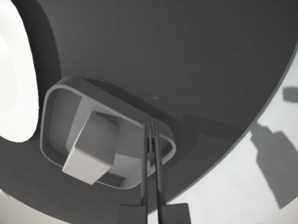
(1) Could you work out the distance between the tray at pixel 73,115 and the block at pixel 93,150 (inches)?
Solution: 2.6 in
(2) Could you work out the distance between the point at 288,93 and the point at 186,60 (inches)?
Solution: 10.2 in
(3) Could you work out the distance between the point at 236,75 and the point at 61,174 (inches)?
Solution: 14.1 in
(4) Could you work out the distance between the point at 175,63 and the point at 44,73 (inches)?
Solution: 5.8 in
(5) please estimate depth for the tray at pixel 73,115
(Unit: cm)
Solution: 15.3 cm
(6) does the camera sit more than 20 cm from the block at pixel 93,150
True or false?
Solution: false
